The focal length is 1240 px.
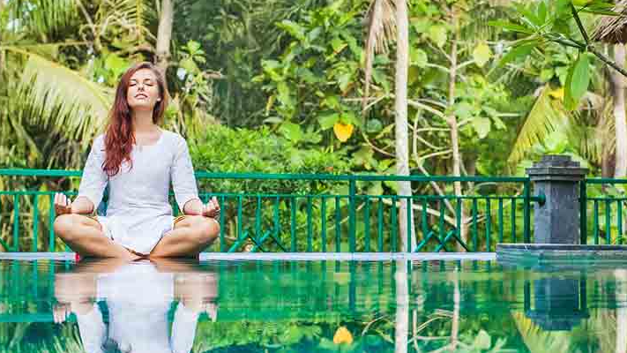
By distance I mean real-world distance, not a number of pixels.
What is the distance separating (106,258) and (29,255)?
259 cm

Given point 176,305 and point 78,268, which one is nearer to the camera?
point 176,305

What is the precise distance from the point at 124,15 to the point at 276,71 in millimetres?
2830

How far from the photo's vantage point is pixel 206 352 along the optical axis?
3.12 metres

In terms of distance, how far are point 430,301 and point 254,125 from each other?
18531 mm

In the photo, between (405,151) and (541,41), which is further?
(405,151)

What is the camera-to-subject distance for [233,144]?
19.1 m

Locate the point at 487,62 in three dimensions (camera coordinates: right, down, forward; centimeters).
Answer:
(327, -215, 2325)

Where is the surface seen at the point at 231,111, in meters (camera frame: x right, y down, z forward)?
(-1.53, -1.21, 23.37)

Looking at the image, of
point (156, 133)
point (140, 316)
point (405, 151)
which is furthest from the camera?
point (405, 151)

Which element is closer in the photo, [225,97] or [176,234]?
[176,234]

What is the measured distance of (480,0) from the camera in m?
22.0

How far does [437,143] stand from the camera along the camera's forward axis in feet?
76.0

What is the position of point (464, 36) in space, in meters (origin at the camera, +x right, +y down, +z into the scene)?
(2.72, -2.52, 22.27)

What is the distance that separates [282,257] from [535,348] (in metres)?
5.94

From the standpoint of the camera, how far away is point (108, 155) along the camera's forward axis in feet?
21.5

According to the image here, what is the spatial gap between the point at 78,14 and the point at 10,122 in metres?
2.45

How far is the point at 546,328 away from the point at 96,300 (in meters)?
1.67

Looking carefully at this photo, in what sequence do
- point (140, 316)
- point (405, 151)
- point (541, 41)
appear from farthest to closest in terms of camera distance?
point (405, 151), point (541, 41), point (140, 316)

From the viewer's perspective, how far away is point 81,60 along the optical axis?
22.5 metres

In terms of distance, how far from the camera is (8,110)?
67.1 feet

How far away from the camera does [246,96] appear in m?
23.5

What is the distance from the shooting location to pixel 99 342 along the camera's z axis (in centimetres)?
326
